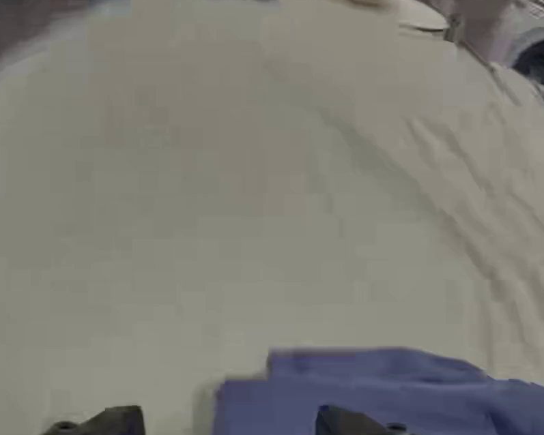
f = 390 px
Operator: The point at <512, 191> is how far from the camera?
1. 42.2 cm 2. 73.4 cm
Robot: 1.
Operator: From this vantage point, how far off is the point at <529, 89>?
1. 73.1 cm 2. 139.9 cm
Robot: 1.
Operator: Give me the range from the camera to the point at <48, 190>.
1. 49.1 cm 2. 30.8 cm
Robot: 2.
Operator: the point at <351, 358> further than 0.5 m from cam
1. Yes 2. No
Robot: 2.
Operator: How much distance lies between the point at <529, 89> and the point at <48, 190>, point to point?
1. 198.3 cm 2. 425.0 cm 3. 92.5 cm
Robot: 3.
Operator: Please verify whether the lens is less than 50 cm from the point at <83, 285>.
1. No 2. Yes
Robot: 2.
